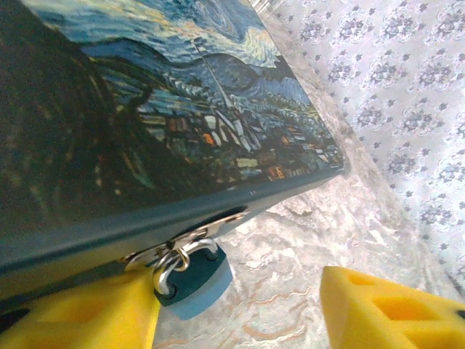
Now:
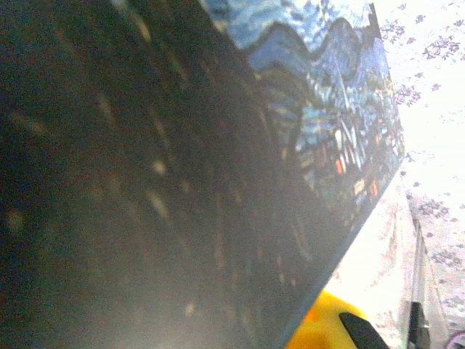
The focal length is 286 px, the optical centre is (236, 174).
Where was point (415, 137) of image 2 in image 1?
[424, 199]
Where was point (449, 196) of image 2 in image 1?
out of view
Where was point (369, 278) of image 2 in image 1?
hidden
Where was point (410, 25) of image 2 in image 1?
[385, 108]
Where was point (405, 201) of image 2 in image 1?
[436, 262]
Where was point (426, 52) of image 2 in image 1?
[406, 126]
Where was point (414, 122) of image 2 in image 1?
[418, 185]
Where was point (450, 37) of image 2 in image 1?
[421, 111]
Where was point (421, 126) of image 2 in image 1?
[426, 188]
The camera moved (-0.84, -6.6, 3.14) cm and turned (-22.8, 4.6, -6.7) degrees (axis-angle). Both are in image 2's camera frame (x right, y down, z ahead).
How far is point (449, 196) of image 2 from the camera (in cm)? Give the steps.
In image 1: out of view, so can't triangulate
Estimated depth: about 54.1 cm
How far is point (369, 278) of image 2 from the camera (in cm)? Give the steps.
In image 1: hidden, so can't triangulate
Estimated depth: about 28.5 cm
